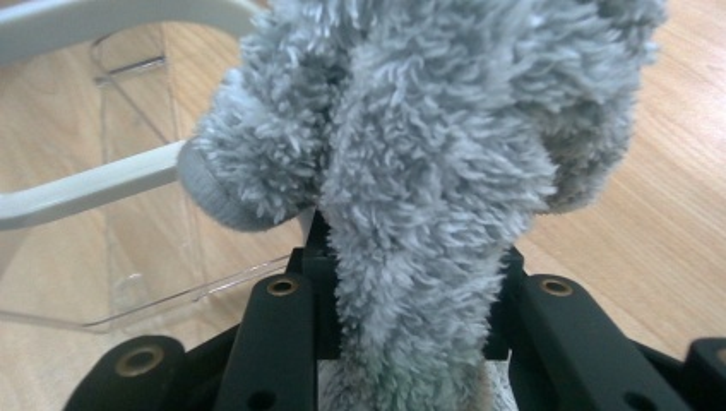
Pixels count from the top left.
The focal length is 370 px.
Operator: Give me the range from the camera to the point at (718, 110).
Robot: 7.4 inches
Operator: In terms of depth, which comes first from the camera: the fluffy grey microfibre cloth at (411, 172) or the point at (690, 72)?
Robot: the fluffy grey microfibre cloth at (411, 172)
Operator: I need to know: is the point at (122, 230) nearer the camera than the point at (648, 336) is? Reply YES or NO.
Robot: NO
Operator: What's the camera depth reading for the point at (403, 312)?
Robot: 2.8 inches
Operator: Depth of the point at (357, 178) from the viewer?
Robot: 2.7 inches
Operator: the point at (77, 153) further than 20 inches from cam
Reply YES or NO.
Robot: NO
